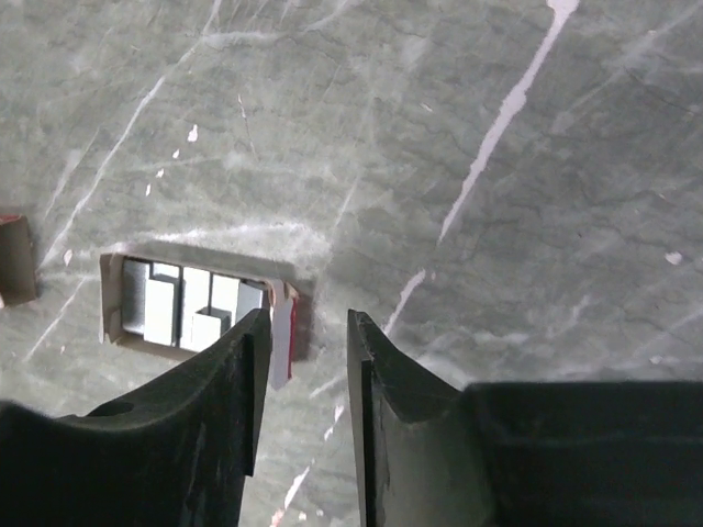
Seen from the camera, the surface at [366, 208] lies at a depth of 17.4cm.
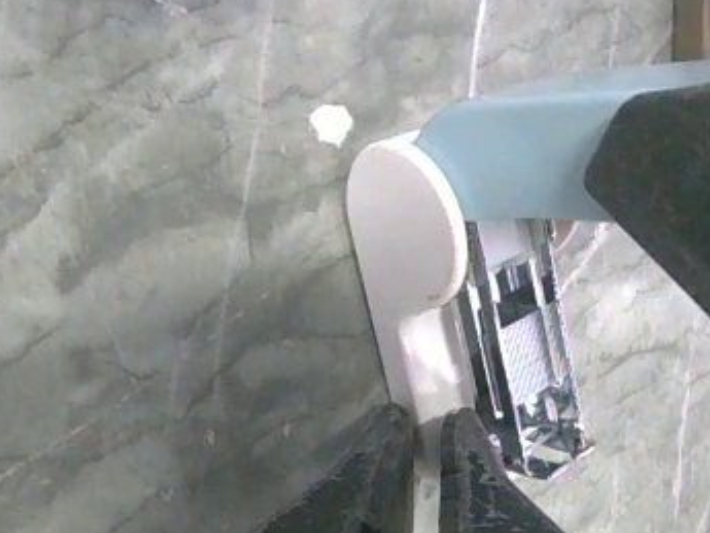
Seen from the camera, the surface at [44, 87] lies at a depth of 11.9cm.
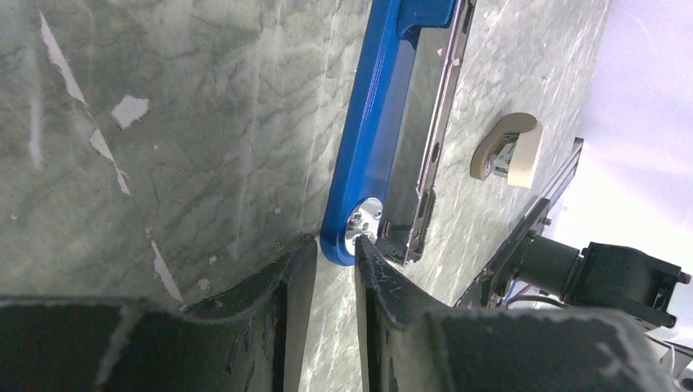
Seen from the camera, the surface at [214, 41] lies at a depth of 9.7cm.
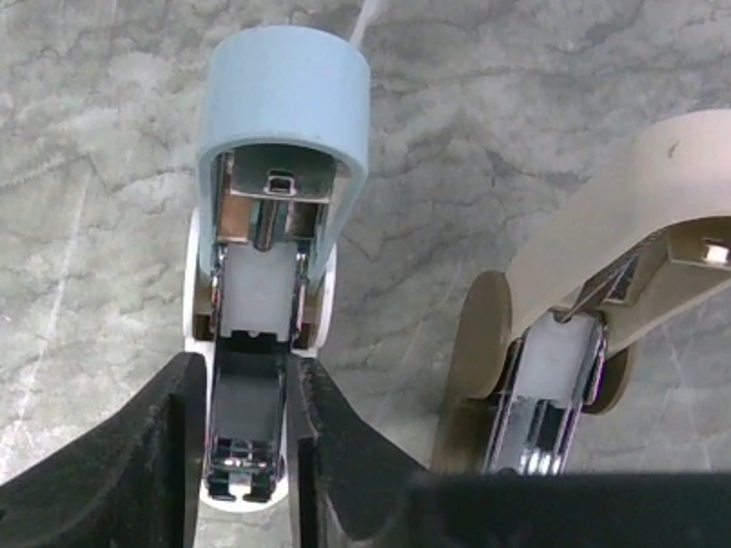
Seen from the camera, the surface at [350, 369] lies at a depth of 17.4cm.
